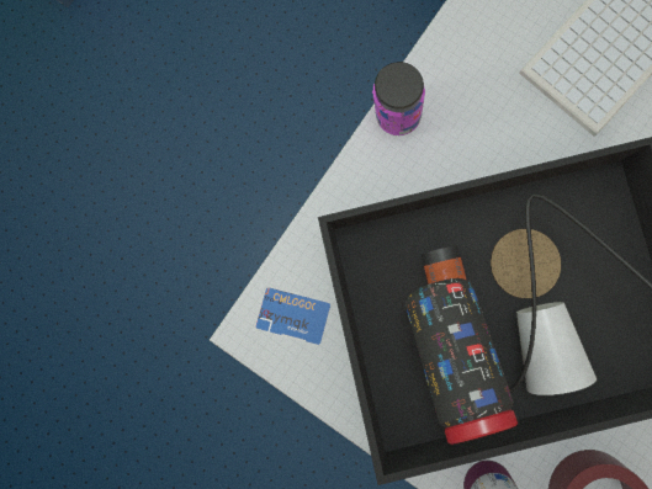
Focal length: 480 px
Range to the coaster at 517,264? Measure in cm. Digits only. Answer: 57.8
I want to know how far the jar at 460,361 is from the camera. Measure in cm. Digits only. Answer: 45.0
Quick one: the card at 292,315 or the spot at 42,356, which is farther out from the camera? Answer: spot at 42,356
Checking: how far is the spot at 307,320 from my camera right now? Measure in cm. Digits only. Answer: 61.8
Work out how far the spot at 562,189 is from the camera's viewpoint. Measure in cm. Digits only. Answer: 58.0
